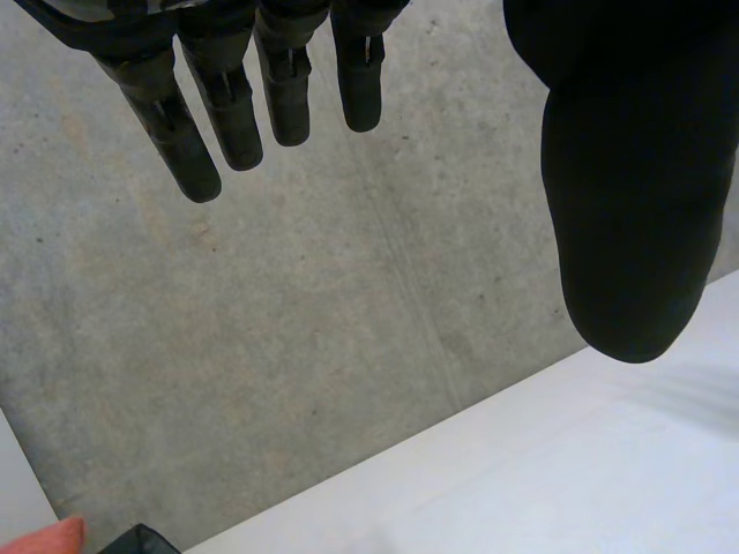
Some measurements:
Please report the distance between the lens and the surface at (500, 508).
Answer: Approx. 18.0 inches.
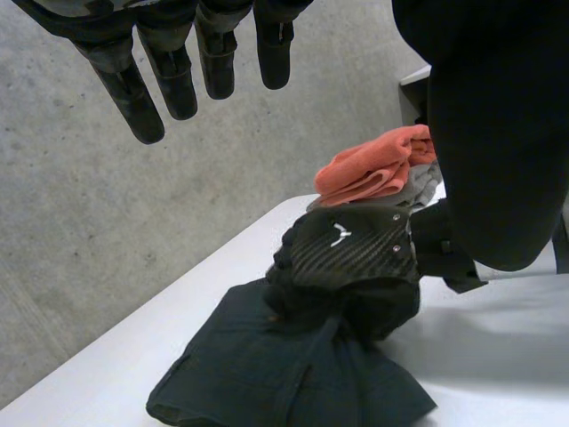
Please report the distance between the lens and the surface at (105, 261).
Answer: Approx. 25.7 inches.
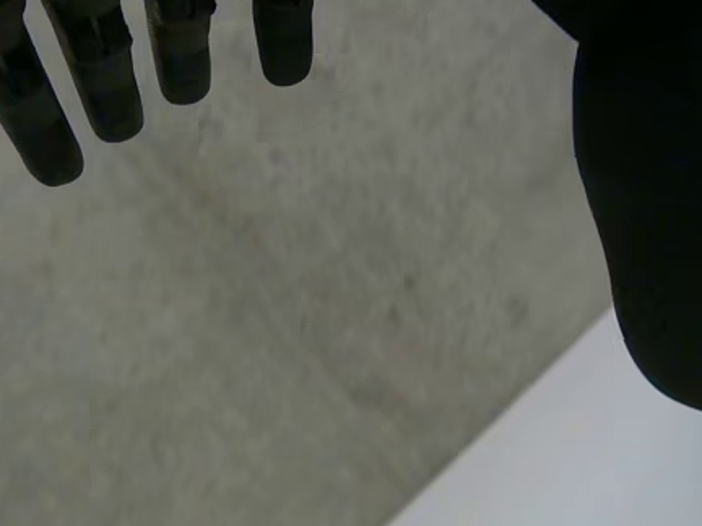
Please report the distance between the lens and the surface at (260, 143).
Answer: Approx. 25.9 inches.
